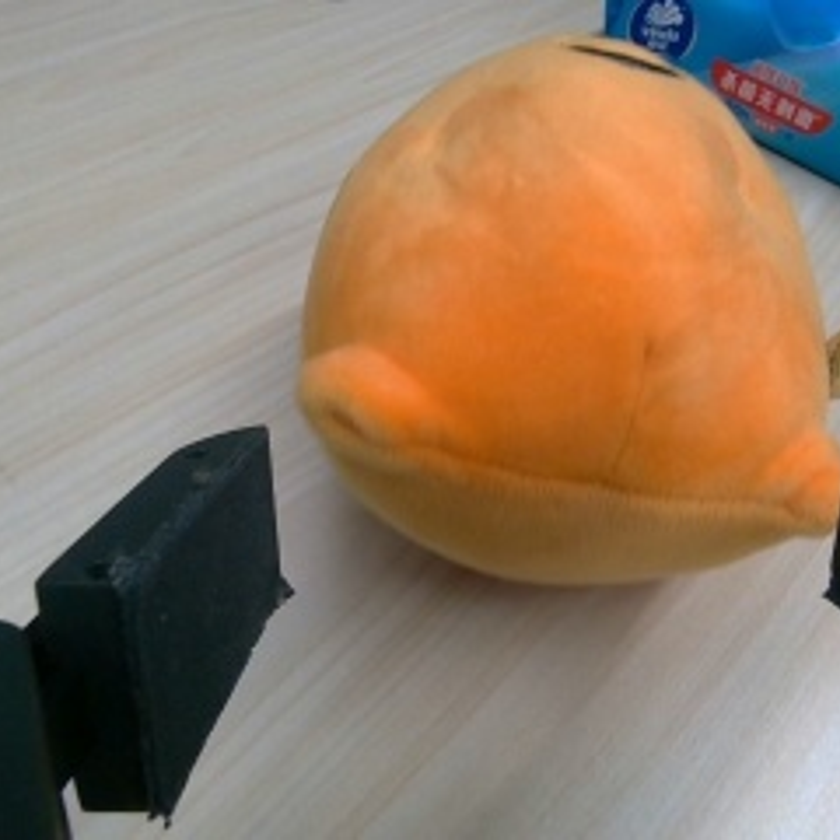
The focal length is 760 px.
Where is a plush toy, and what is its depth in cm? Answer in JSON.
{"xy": [565, 393], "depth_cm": 13.3}
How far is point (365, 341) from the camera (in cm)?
13.7
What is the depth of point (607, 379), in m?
0.134
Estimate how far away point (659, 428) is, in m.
0.136
